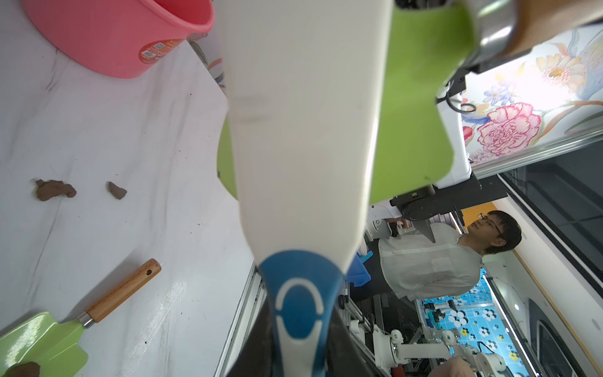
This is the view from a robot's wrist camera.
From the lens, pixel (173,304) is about 33.1 centimeters away.
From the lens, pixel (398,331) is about 95.2 centimeters away.
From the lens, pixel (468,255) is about 131.2 centimeters away.
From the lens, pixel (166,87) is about 45.0 centimeters away.
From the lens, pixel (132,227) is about 31.8 centimeters away.
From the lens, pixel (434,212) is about 36.5 centimeters away.
